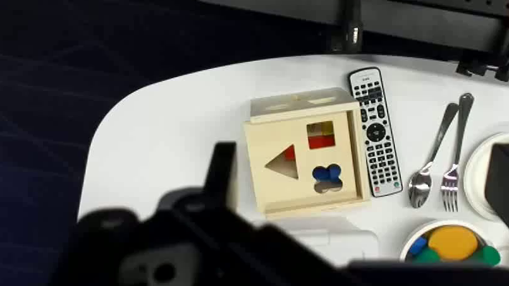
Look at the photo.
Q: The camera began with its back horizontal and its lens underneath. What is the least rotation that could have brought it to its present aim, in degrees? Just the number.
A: 14
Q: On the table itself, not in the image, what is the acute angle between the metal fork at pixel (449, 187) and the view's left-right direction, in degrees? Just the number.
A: 85
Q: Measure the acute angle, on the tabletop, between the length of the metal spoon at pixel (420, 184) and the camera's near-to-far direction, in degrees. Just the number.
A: 25
